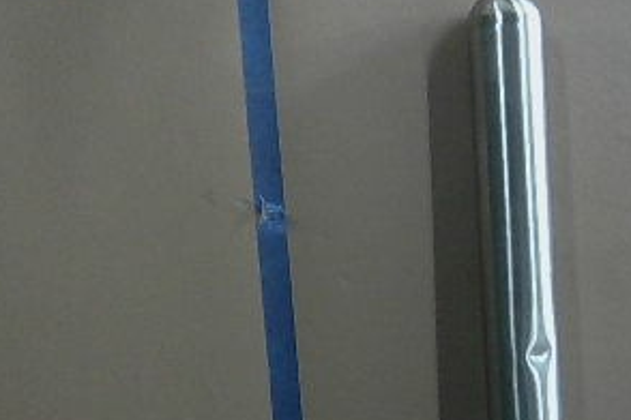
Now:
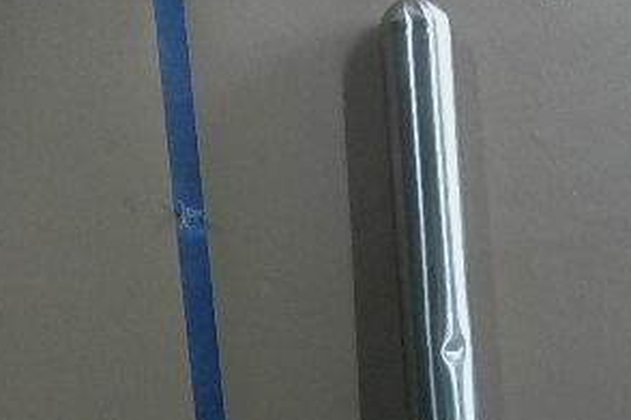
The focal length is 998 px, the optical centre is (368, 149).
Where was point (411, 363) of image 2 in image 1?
[493, 365]
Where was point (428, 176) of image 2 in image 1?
[515, 175]
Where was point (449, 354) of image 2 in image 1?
[534, 358]
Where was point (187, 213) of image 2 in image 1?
[268, 208]
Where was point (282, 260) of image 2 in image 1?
[362, 258]
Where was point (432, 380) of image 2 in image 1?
[516, 384]
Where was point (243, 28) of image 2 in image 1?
[327, 20]
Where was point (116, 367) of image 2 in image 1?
[194, 363]
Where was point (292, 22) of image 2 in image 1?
[377, 14]
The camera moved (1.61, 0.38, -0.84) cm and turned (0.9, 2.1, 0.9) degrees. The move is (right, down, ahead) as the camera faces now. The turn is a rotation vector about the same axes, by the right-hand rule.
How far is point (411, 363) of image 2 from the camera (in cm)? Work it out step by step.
In image 1: (493, 365)
Lens distortion: small
Corrected for the turn = (493, 365) rotated by (-0.9, -2.1, -0.9) degrees = (460, 379)
Disparity in x = 460 − 411 = 49 px
Pixels from centre = 460 − 368 = 92 px
Depth = (focal length × move right − pixels from centre × move ahead) ÷ disparity = (998 × 1.61 − 92 × (-0.84)) ÷ 49 = (1606.78 − (-77.28)) ÷ 49 = 1684.06 ÷ 49 = 34.4 cm
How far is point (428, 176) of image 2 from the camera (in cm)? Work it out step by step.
In image 1: (515, 175)
Lens distortion: small
Corrected for the turn = (515, 175) rotated by (-0.9, -2.1, -0.9) degrees = (478, 189)
Disparity in x = 478 − 428 = 50 px
Pixels from centre = 478 − 368 = 110 px
Depth = (focal length × move right − pixels from centre × move ahead) ÷ disparity = (998 × 1.61 − 110 × (-0.84)) ÷ 50 = (1606.78 − (-92.4)) ÷ 50 = 1699.18 ÷ 50 = 34.0 cm
